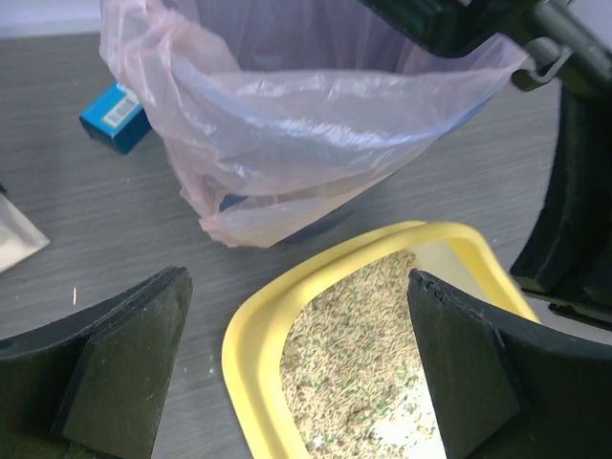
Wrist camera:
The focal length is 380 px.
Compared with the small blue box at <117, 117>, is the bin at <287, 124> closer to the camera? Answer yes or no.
yes
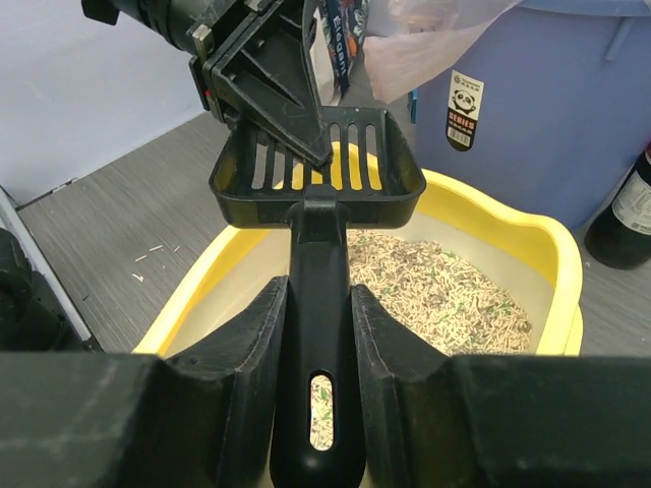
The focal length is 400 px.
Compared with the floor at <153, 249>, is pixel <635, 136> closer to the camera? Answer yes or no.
yes
